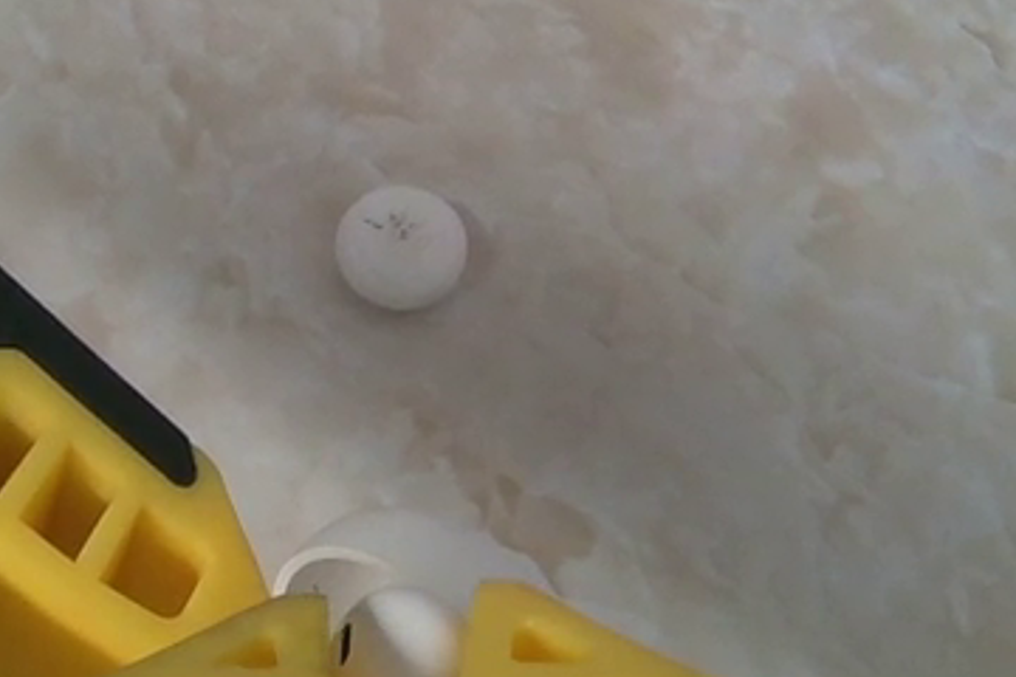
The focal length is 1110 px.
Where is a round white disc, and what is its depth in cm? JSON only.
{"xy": [404, 246], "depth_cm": 41.1}
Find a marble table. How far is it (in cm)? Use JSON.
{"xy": [845, 108], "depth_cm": 47.6}
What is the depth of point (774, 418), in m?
0.404
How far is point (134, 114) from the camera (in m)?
0.461
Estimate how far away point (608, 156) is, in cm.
46.0
